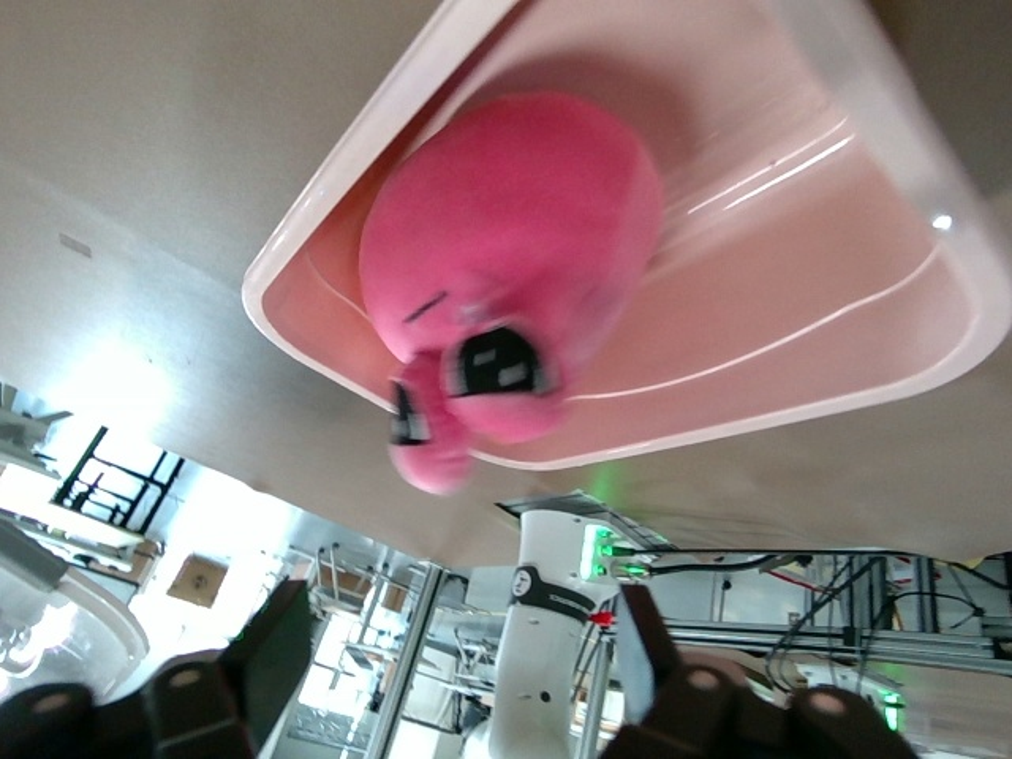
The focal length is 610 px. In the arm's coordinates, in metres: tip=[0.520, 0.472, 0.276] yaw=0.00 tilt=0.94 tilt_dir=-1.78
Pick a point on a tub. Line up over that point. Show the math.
Tub: at (887, 286)
Where the gripper would land: (627, 53)
Offset right in the picture: about 0.142 m
Offset up in the picture: about -0.048 m
Picture right, in the arm's axes = (cos(yaw), sin(yaw)) = (cos(0.00), sin(0.00)) = (1.000, 0.000)
Picture up, in the arm's axes = (-sin(yaw), cos(yaw)) = (0.000, 1.000)
Move = offset right * picture right + offset up * picture up = 0.142 * (1.000, 0.000) + (-0.048) * (0.000, 1.000) = (0.142, -0.048) m
New position = tip + move = (0.520, 0.472) + (0.142, -0.048) = (0.662, 0.424) m
Distance to move = sqrt(0.142^2 + (-0.048)^2) = 0.150 m
Lined up to begin with (within 0.02 m)? 0.150 >= 0.02, so no
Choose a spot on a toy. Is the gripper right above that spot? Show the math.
Toy: at (506, 277)
Where the gripper would land: (627, 53)
Offset right in the picture: about -0.026 m
Offset up in the picture: about -0.029 m
Picture right, in the arm's axes = (cos(yaw), sin(yaw)) = (cos(0.00), sin(0.00)) = (1.000, 0.000)
Picture up, in the arm's axes = (-sin(yaw), cos(yaw)) = (0.000, 1.000)
Move = offset right * picture right + offset up * picture up = -0.026 * (1.000, 0.000) + (-0.029) * (0.000, 1.000) = (-0.026, -0.029) m
New position = tip + move = (0.520, 0.472) + (-0.026, -0.029) = (0.494, 0.443) m
Distance to move = sqrt((-0.026)^2 + (-0.029)^2) = 0.039 m
Lined up (within 0.02 m)? 0.039 >= 0.02, so no
